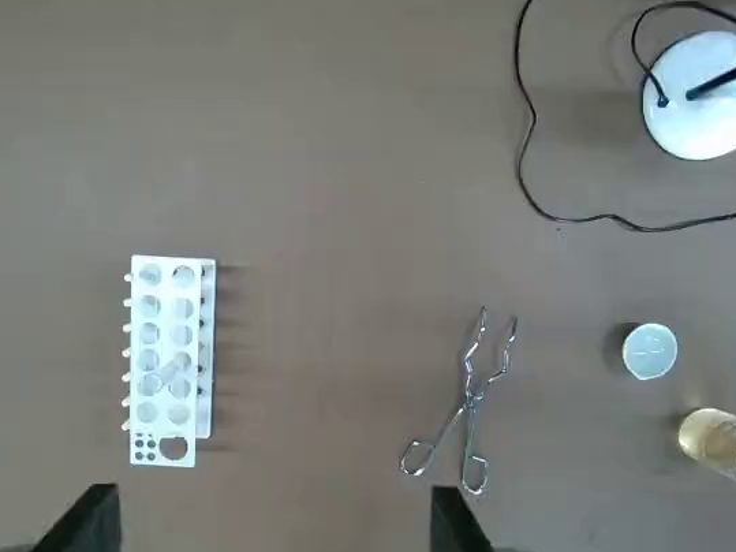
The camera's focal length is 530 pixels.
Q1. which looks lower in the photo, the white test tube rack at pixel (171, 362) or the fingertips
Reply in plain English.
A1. In the photo, the fingertips appear lower than the white test tube rack at pixel (171, 362).

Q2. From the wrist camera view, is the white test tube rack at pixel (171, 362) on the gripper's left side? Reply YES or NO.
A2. YES.

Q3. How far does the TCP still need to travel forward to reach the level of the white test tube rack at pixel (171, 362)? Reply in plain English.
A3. Looking down the gripper's axis, the fingertips are behind the white test tube rack at pixel (171, 362) by 39.1 cm.

